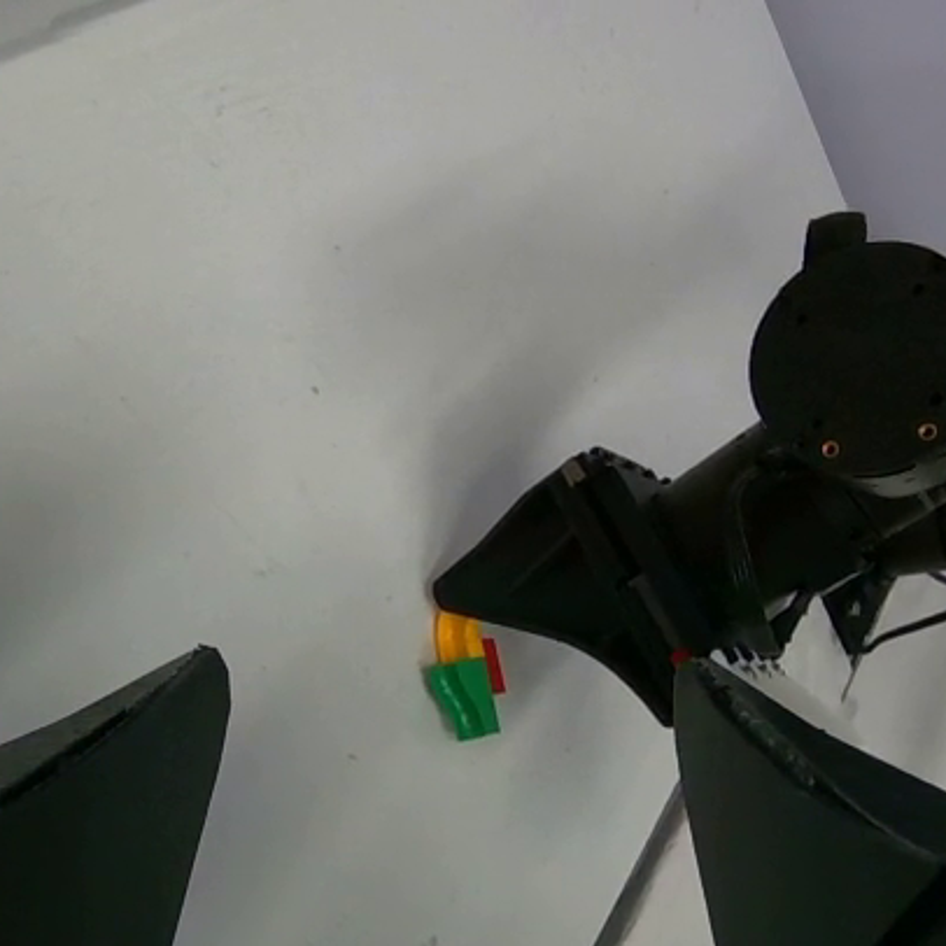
1. Please find the distance between the small green rectangular plastic brick at pixel <457, 686> and the gripper's fingertips. I need it in centimetres.
23.0 centimetres
